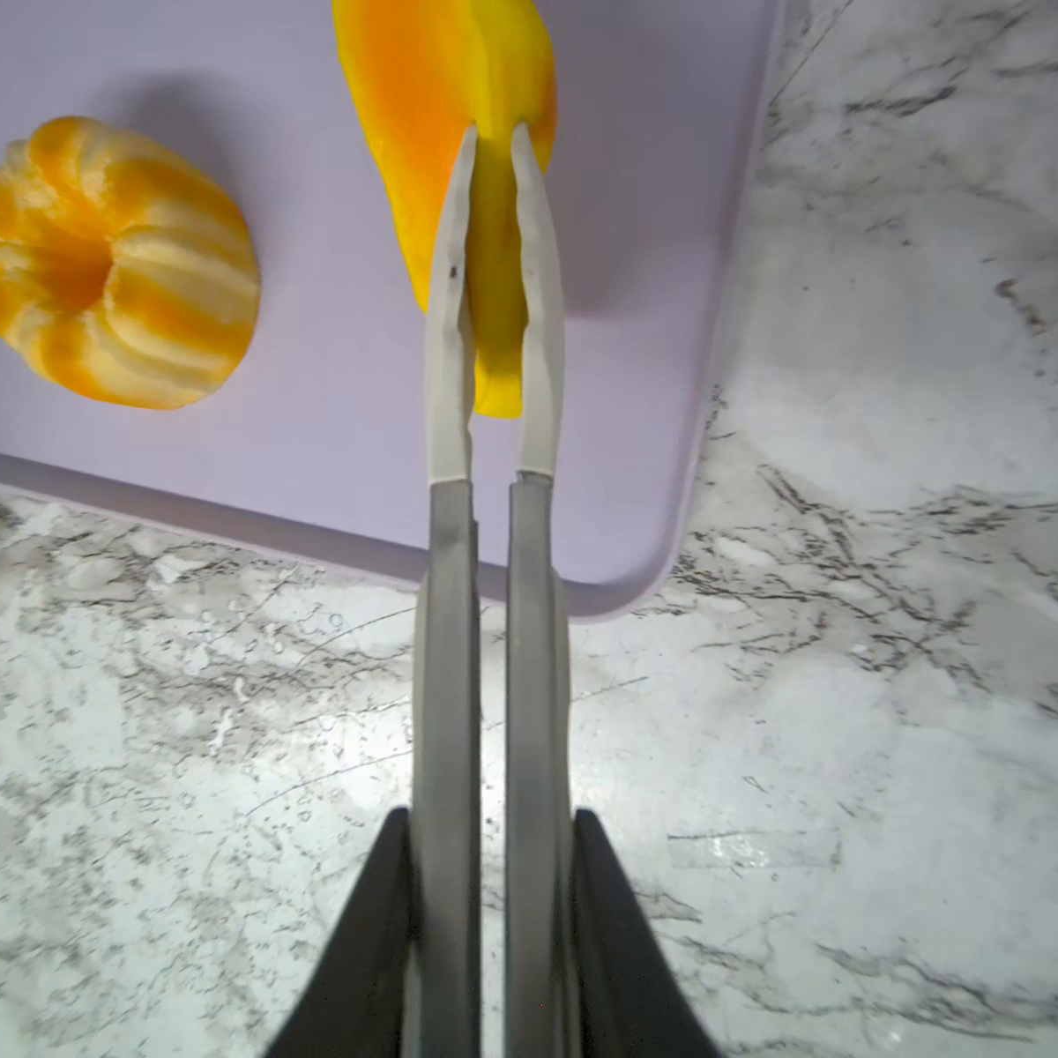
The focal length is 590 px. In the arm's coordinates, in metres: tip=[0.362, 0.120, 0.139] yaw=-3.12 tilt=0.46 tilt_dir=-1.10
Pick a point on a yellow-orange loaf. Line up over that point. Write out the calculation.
Yellow-orange loaf: at (428, 73)
Where the gripper would land: (566, 633)
Gap right in the image: about -0.019 m
Gap up in the image: about 0.129 m
Image right, in the arm's axes = (cos(yaw), sin(yaw)) = (cos(-3.12), sin(-3.12)) = (-1.000, -0.022)
Image up, in the arm's axes = (-sin(yaw), cos(yaw)) = (0.022, -1.000)
Move = gap right * image right + gap up * image up = -0.019 * (-1.000, -0.022) + 0.129 * (0.022, -1.000) = (0.022, -0.129) m
Target = tip + move = (0.362, 0.120) + (0.022, -0.129) = (0.384, -0.009) m
Length of the move = sqrt(0.022^2 + (-0.129)^2) = 0.131 m
Lined up before the move (within 0.02 m)? 0.131 >= 0.02, so no
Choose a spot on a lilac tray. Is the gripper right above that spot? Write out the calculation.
Lilac tray: at (320, 459)
Where the gripper would land: (566, 633)
Gap right in the image: about -0.096 m
Gap up in the image: about 0.060 m
Image right, in the arm's axes = (cos(yaw), sin(yaw)) = (cos(-3.12), sin(-3.12)) = (-1.000, -0.022)
Image up, in the arm's axes = (-sin(yaw), cos(yaw)) = (0.022, -1.000)
Move = gap right * image right + gap up * image up = -0.096 * (-1.000, -0.022) + 0.060 * (0.022, -1.000) = (0.097, -0.058) m
Target = tip + move = (0.362, 0.120) + (0.097, -0.058) = (0.459, 0.062) m
Length of the move = sqrt(0.097^2 + (-0.058)^2) = 0.113 m
Lined up (within 0.02 m)? 0.113 >= 0.02, so no
